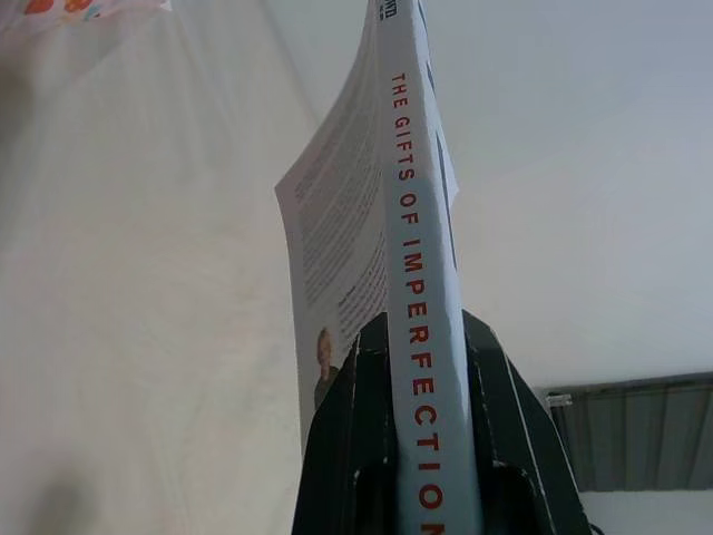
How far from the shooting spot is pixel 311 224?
188 millimetres

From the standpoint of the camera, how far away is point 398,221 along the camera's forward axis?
3.27 inches

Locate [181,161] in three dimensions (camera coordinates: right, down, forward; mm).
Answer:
(-198, -114, 491)

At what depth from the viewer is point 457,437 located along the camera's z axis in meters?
0.06

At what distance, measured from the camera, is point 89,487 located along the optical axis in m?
0.30

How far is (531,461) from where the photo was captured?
0.06m

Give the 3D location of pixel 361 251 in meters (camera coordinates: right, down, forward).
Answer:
(-0.001, -0.005, 0.151)

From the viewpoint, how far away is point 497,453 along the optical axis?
0.06m

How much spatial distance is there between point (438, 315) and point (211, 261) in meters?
0.46

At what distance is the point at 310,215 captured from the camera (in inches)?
7.49

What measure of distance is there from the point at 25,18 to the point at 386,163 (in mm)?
308

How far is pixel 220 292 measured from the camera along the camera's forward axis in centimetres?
50.0

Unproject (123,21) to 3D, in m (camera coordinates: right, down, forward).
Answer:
(-0.242, -0.246, 0.453)

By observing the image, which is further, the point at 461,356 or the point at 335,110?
the point at 335,110

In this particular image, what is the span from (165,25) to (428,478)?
0.60 meters

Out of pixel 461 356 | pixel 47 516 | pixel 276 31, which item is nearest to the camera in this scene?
pixel 461 356

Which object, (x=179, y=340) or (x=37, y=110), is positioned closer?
(x=37, y=110)

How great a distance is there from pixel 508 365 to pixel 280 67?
0.88 meters

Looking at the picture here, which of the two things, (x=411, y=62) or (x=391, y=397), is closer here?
(x=391, y=397)

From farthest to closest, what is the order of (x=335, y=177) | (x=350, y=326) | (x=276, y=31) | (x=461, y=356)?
(x=276, y=31)
(x=335, y=177)
(x=350, y=326)
(x=461, y=356)

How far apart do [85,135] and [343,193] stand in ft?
1.03

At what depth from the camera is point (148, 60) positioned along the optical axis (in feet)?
1.57

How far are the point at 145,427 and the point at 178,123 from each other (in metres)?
0.32
